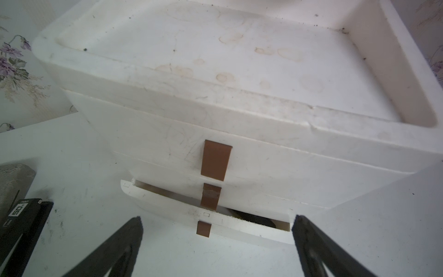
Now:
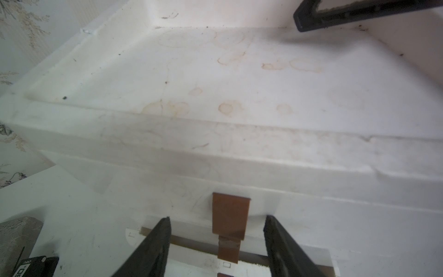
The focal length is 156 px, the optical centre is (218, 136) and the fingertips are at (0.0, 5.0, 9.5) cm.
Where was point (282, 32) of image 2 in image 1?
[277, 22]
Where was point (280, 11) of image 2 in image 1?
[279, 3]
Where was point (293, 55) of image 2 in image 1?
[282, 44]
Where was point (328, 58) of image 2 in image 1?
[308, 52]
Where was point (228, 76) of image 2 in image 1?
[225, 55]
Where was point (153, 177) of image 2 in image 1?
[161, 123]
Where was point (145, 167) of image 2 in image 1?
[157, 112]
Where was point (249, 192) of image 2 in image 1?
[232, 140]
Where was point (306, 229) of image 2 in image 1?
[270, 178]
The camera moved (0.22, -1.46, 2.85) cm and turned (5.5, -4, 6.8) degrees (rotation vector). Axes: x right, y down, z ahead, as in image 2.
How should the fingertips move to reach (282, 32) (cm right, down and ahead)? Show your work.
Same point in image 1: (277, 22)
Lens distortion: small
Without the rotation = (277, 22) rotated by (-5.5, 4, -6.8) degrees = (273, 35)
Disparity in x = 273 − 282 = -9 px, too small to triangulate
Estimated depth ≈ 14.9 cm
Right of the camera ≈ 6.1 cm
Down from the camera ≈ -9.4 cm
From the fingertips = (right, down, depth) − fingertips = (6.1, -9.4, 14.9) − (0.0, 5.0, 9.5) = (6.1, -14.4, 5.4) cm
Is that point where the fingertips would close? no
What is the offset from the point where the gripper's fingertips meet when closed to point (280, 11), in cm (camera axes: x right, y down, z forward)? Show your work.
Same point in image 1: (279, 3)
Lens distortion: small
Without the rotation = (279, 3) rotated by (-5.5, 4, -6.8) degrees = (272, 18)
Disparity in x = 272 − 280 = -8 px, too small to triangulate
Estimated depth ≈ 14.9 cm
Right of the camera ≈ 5.9 cm
Down from the camera ≈ -11.2 cm
From the fingertips = (right, down, depth) − fingertips = (5.9, -11.2, 14.9) − (0.0, 5.0, 9.5) = (5.9, -16.2, 5.4) cm
Is that point where the fingertips would close? no
